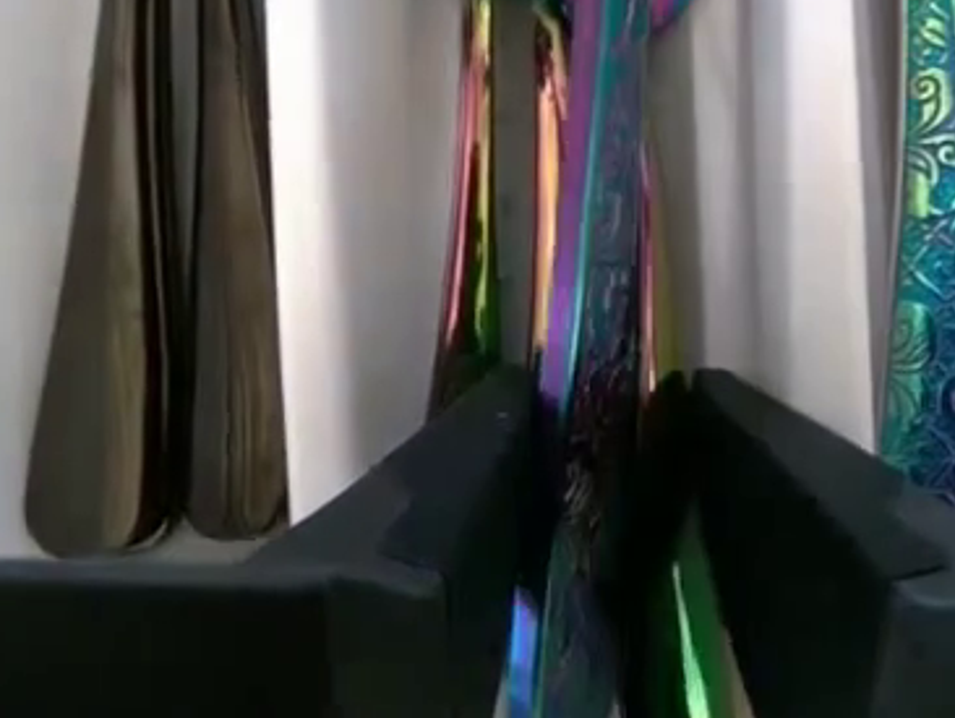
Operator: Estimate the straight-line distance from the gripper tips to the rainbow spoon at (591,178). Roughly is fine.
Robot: ~0.03 m.
